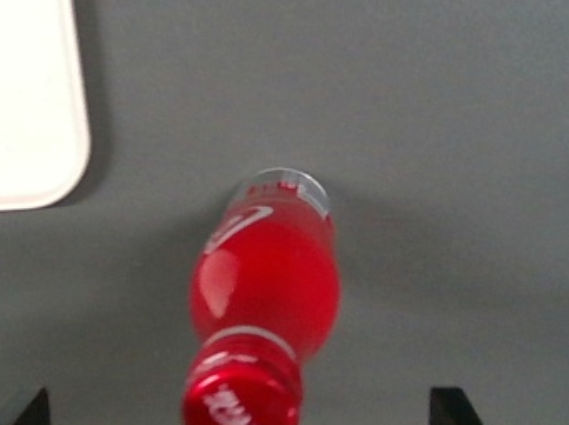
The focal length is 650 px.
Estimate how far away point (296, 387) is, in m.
0.15
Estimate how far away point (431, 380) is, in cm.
34.1
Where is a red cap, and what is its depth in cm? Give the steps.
Pixel: (244, 385)
Opposite edges: (184, 400), (301, 400)
Size in pixels = 301 - 184 = 117 px
True size ≈ 2.7 cm
Distance = focal length * true size / size in pixels = 650 * 2.7 / 117 = 15.0 cm
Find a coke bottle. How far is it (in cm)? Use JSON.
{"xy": [267, 277], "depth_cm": 19.4}
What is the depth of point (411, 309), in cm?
33.4
